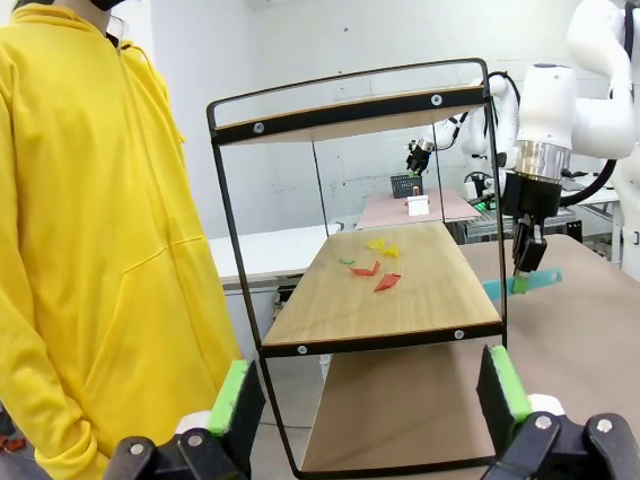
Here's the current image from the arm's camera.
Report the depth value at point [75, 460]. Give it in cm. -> ~33.2 centimetres
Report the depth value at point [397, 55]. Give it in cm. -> ~340.5 centimetres
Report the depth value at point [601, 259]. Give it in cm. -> ~77.7 centimetres
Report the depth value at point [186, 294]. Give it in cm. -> ~56.9 centimetres
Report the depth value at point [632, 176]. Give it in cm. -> ~77.6 centimetres
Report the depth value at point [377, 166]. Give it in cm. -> ~362.3 centimetres
